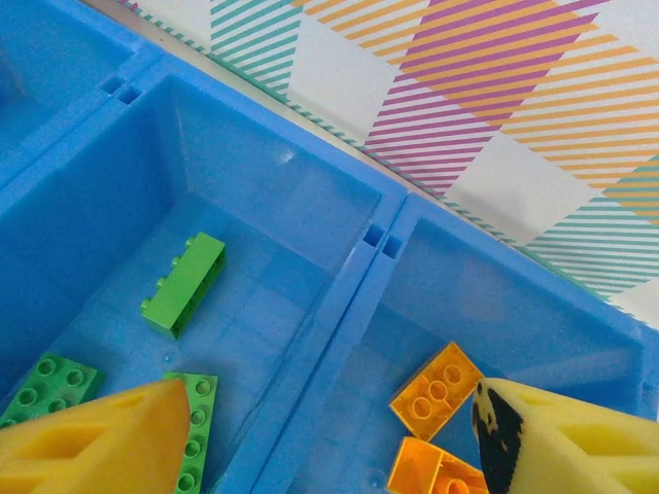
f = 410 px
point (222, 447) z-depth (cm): 24.2
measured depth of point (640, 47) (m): 0.221
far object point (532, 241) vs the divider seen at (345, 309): point (532, 241)
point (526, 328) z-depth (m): 0.241
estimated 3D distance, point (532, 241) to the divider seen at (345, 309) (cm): 25.5
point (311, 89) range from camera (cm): 36.3
